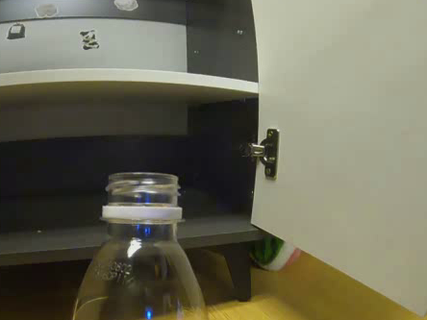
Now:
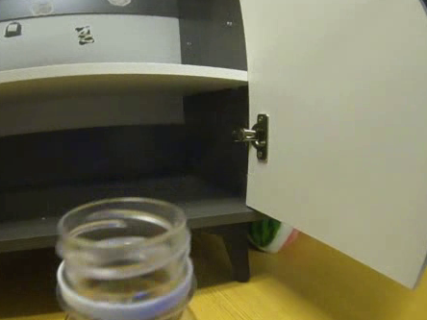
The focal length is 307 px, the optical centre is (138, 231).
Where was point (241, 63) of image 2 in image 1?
[251, 74]
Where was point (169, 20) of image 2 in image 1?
[177, 27]
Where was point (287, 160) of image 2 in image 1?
[294, 176]
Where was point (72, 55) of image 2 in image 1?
[76, 59]
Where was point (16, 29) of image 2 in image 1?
[20, 31]
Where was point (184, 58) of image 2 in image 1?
[190, 66]
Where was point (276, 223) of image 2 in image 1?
[279, 242]
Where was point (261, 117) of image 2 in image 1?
[271, 132]
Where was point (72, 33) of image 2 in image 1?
[77, 37]
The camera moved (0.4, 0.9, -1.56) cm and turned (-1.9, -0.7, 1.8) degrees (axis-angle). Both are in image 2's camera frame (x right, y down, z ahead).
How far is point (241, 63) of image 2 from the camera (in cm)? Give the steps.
Same point in image 1: (251, 74)
Lens distortion: too large to triangulate
Depth ≈ 34.2 cm
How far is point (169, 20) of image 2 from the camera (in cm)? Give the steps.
Same point in image 1: (177, 27)
Lens distortion: too large to triangulate
Depth ≈ 49.7 cm
